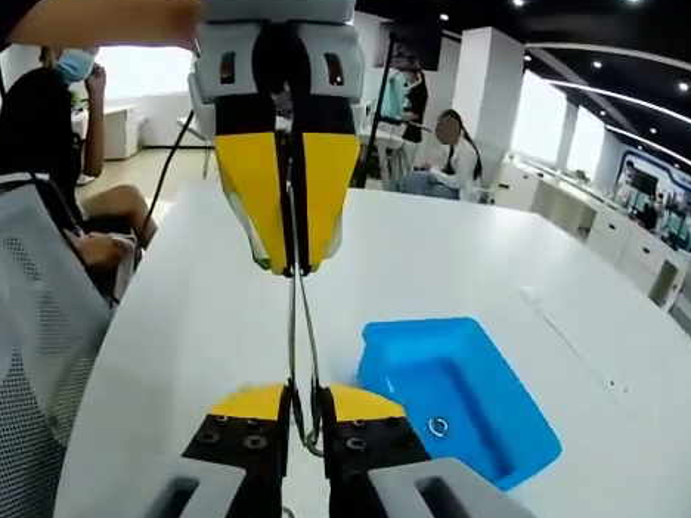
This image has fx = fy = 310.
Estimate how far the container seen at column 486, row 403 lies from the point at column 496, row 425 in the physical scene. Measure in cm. That's roughly 2.5 centimeters.
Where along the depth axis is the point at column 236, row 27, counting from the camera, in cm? Maybe 11.3 centimeters.
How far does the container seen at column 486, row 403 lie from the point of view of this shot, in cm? The container seen at column 486, row 403 sits about 24.4 centimeters away.
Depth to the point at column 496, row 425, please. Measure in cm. Depth: 22.5 centimeters.
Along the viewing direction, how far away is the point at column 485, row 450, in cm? That's 21.0 centimeters.
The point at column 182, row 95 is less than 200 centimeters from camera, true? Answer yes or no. no
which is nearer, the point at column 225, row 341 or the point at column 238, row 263 The point at column 225, row 341, by the look of it.
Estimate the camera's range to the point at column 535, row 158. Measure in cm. Looks like 441.6 centimeters.
